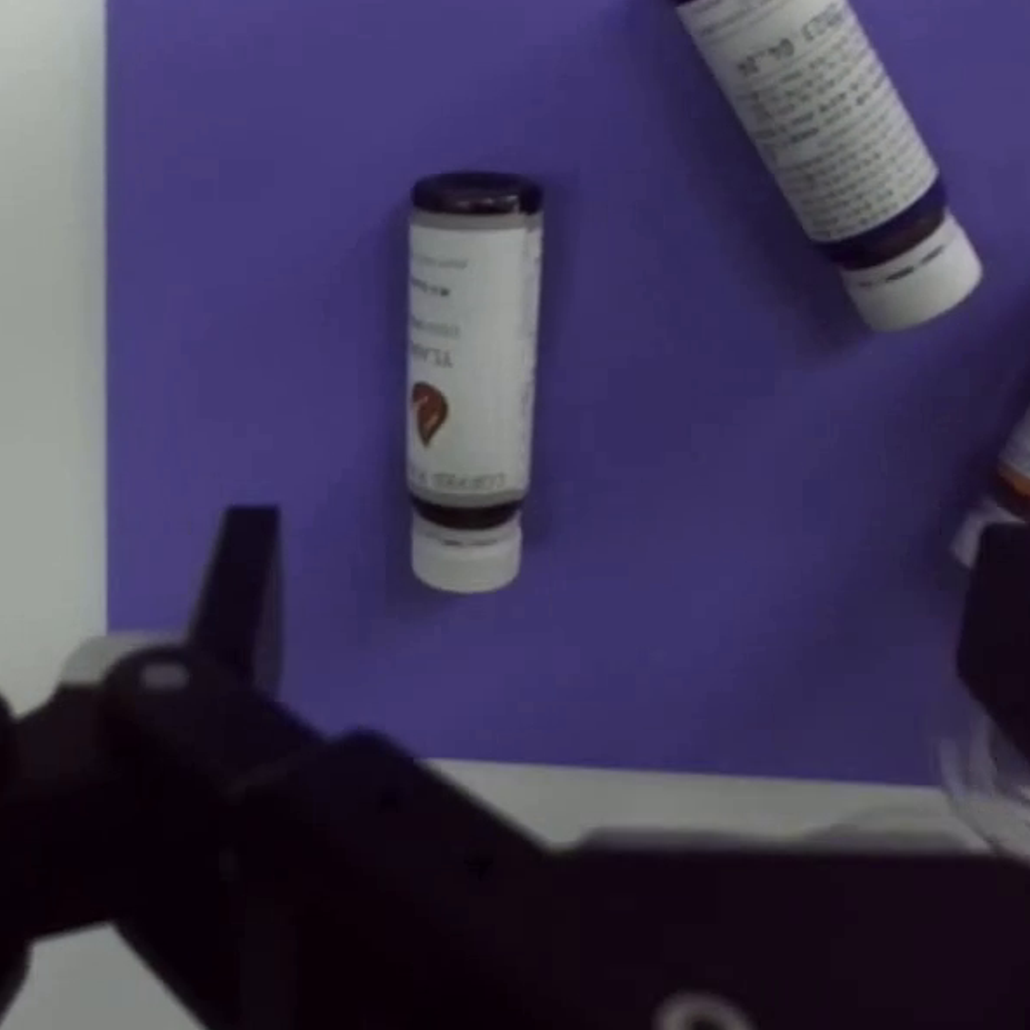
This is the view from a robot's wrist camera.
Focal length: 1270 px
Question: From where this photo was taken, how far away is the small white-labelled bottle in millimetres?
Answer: about 235 millimeters

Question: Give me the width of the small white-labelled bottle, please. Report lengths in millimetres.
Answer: about 25 millimeters

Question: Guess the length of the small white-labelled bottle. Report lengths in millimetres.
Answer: about 85 millimeters

